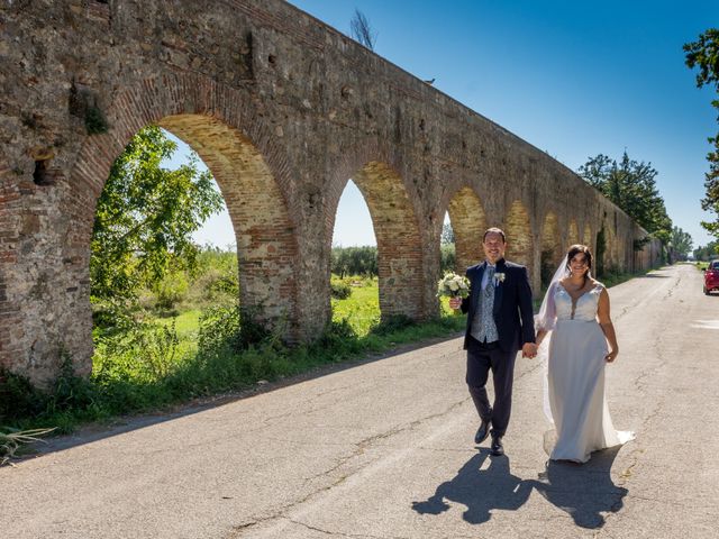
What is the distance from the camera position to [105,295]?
12070 mm

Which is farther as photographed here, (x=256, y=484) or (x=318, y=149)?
(x=318, y=149)

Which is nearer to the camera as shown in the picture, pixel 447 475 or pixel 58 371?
pixel 447 475

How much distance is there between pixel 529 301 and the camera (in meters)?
4.91

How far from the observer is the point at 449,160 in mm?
15375

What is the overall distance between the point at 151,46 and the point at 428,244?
8160 mm

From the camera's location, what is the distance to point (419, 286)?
45.8 ft

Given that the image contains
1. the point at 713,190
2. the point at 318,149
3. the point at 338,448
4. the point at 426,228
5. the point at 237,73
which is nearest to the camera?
the point at 338,448

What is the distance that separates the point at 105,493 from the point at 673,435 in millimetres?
4406

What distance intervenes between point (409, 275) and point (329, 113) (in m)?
4.57

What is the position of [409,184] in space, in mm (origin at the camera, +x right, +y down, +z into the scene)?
(1078, -1828, 13383)

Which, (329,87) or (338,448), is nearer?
(338,448)

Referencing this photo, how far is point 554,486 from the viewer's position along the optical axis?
408 centimetres

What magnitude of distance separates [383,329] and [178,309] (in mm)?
9218

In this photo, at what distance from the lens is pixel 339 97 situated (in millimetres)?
11109

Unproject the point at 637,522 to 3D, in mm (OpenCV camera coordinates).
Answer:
(1554, 1416, 3471)

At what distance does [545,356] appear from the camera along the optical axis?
5312 millimetres

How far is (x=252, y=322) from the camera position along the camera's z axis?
9.95 m

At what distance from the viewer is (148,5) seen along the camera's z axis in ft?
24.2

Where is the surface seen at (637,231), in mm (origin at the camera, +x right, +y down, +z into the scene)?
(26509, -3588, 59188)

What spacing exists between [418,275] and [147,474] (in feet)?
32.9

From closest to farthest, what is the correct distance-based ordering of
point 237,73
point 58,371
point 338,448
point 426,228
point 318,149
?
1. point 338,448
2. point 58,371
3. point 237,73
4. point 318,149
5. point 426,228

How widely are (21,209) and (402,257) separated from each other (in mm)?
9074
